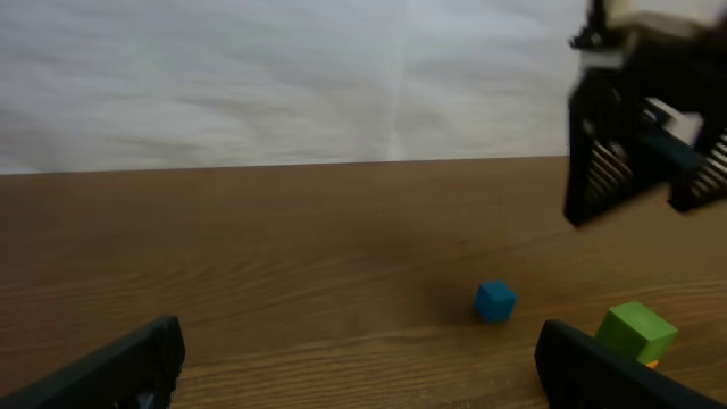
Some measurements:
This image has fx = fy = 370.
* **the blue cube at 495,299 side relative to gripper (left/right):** Right
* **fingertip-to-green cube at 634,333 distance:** 21.1 centimetres
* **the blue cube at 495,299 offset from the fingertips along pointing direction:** 20.1 centimetres
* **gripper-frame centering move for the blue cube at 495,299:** 11.6 centimetres right, 15.5 centimetres down
